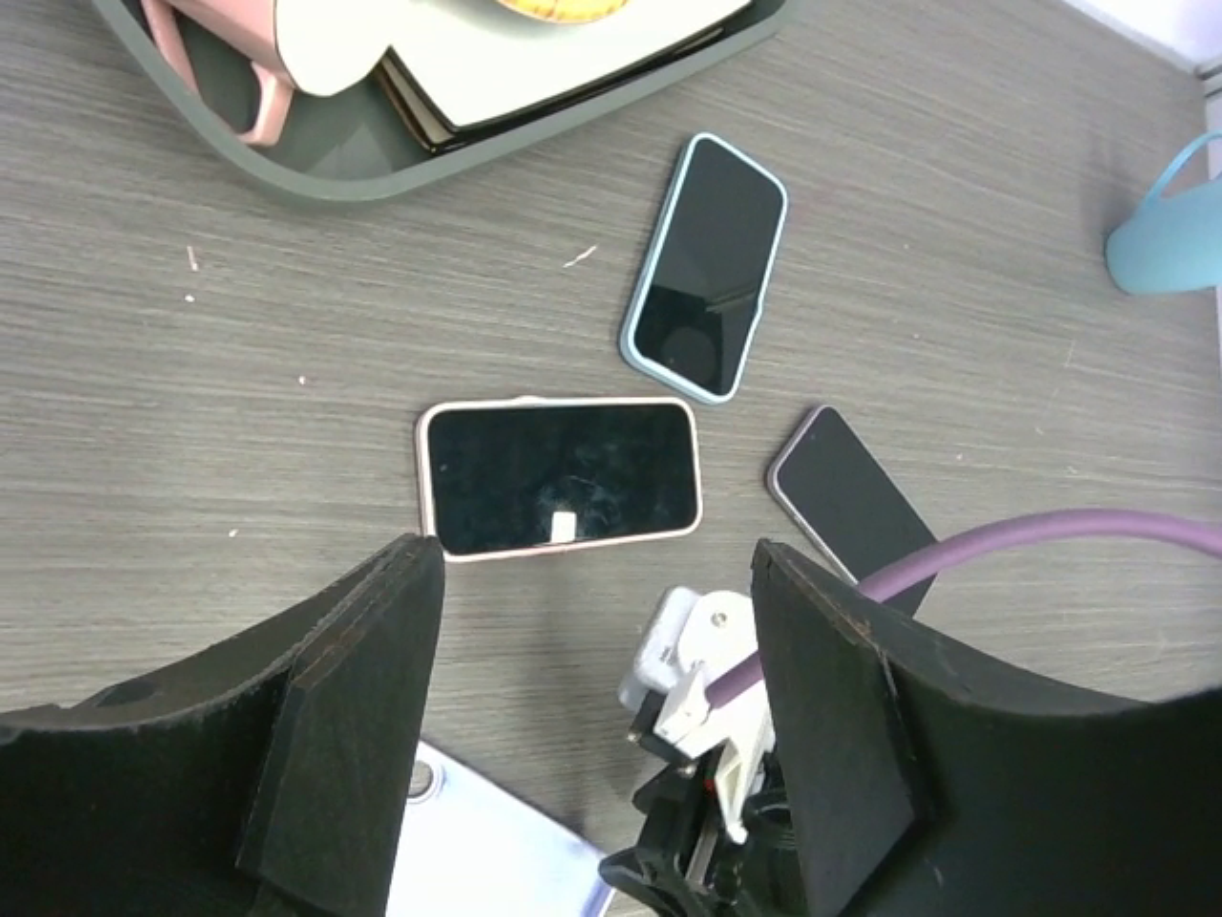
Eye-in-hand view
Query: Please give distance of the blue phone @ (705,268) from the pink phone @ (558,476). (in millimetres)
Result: About 151 millimetres.
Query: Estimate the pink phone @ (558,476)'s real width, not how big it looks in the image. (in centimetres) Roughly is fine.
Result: About 7 centimetres.
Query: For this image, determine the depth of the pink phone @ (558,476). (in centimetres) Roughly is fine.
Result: About 37 centimetres.
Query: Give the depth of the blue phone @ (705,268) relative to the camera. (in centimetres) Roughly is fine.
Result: About 43 centimetres.
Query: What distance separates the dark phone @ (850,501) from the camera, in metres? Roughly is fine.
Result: About 0.47 metres.
